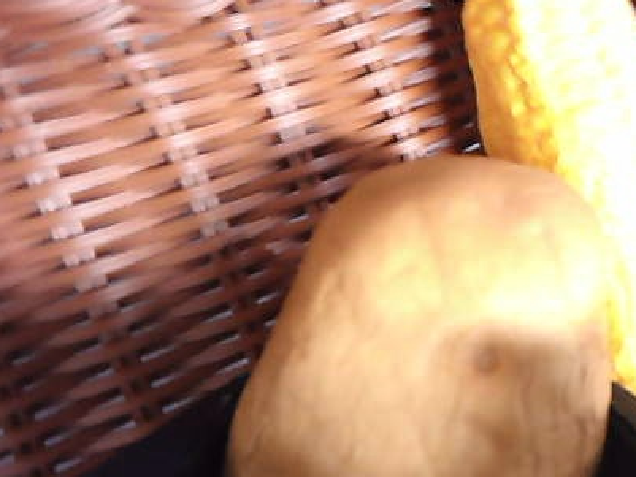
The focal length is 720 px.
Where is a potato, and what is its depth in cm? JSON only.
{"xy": [429, 392], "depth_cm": 9.7}
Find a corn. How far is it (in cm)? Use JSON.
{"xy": [608, 186], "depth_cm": 15.7}
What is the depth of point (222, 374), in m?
0.17
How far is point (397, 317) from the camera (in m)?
0.10
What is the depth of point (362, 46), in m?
0.17
